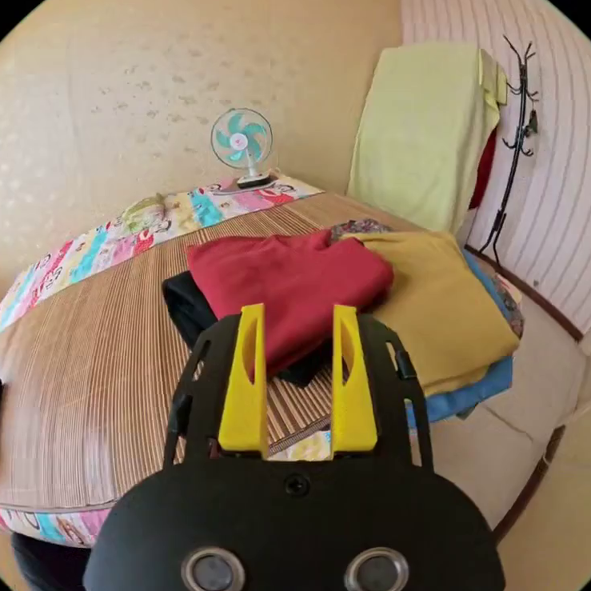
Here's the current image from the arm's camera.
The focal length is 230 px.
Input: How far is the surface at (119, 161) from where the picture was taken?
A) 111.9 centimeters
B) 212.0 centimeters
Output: A
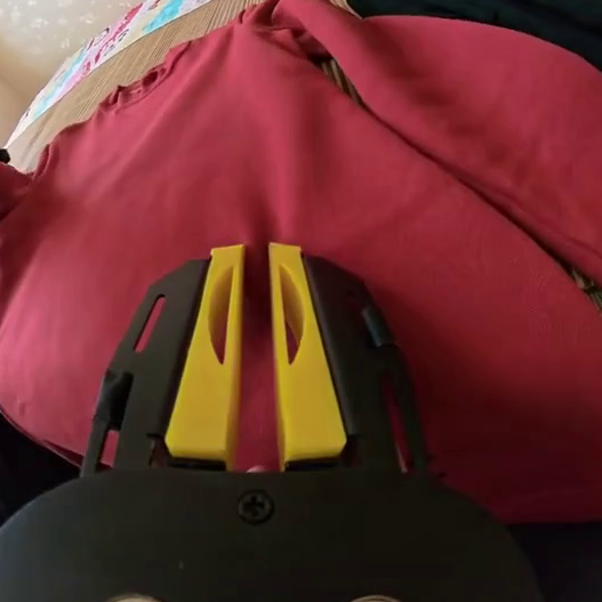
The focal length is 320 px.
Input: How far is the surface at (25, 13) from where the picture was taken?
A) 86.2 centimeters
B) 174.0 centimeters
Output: A
